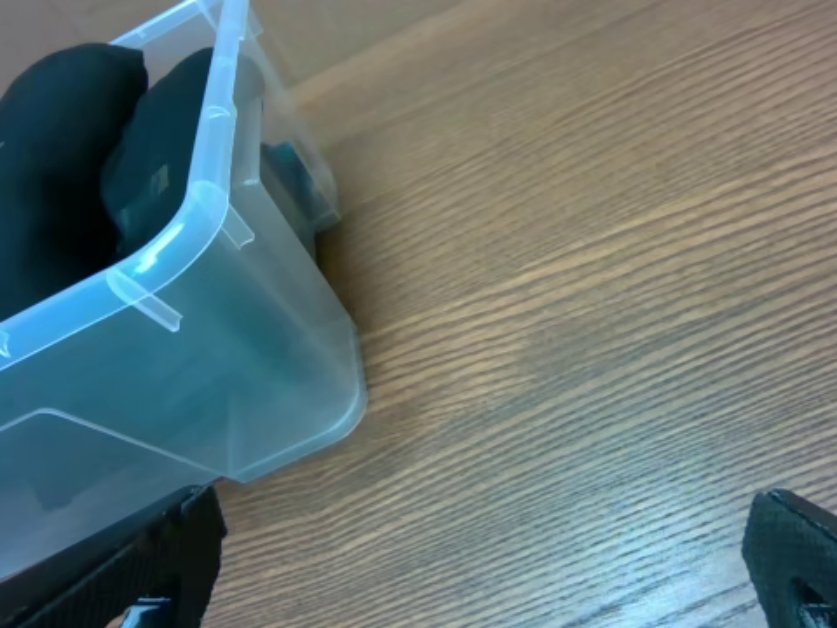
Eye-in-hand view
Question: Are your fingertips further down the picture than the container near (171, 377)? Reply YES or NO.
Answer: YES

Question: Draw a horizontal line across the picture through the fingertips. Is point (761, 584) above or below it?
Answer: below

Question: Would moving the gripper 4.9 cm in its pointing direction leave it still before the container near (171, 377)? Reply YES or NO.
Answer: YES

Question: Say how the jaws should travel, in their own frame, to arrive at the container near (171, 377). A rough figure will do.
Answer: left: 12 cm, then down: 4 cm, then forward: 11 cm

